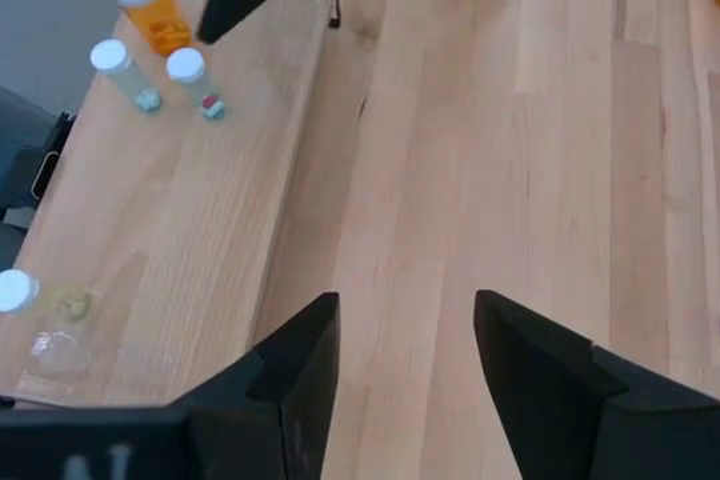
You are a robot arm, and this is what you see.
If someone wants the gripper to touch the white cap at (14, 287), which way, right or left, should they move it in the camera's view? left
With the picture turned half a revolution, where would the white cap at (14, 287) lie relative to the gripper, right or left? right
